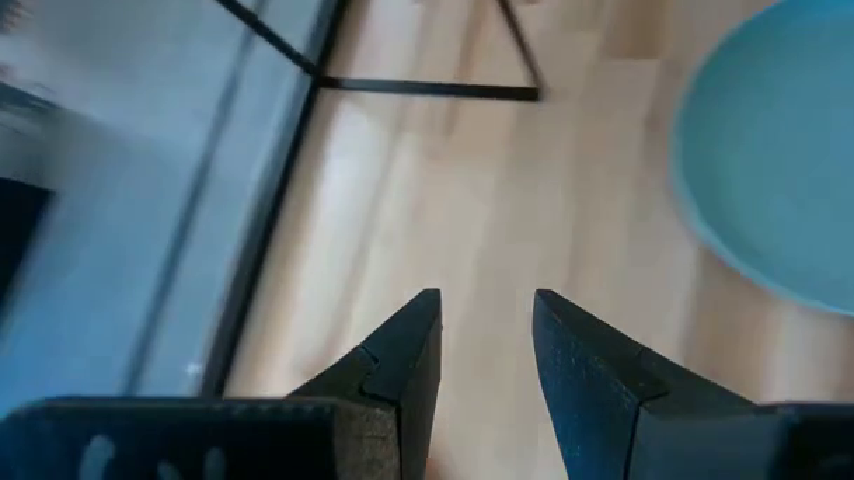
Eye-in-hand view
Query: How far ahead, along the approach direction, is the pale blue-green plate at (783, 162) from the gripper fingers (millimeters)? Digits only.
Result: 159
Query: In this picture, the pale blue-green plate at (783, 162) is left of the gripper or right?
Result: right
